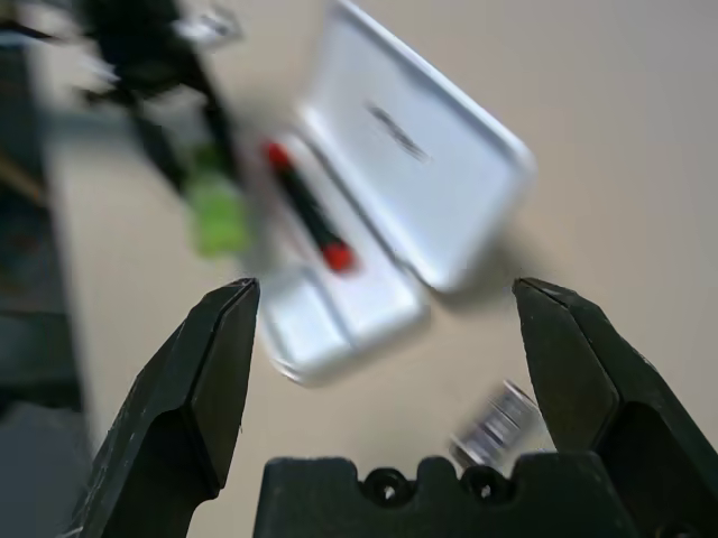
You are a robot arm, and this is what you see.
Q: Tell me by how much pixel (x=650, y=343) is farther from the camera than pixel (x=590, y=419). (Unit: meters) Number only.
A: 0.139
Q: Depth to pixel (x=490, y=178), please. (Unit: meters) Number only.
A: 0.199
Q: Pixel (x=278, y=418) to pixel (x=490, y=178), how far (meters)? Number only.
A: 0.151
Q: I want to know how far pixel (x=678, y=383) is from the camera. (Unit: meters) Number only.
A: 0.208
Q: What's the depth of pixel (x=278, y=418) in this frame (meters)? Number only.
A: 0.215
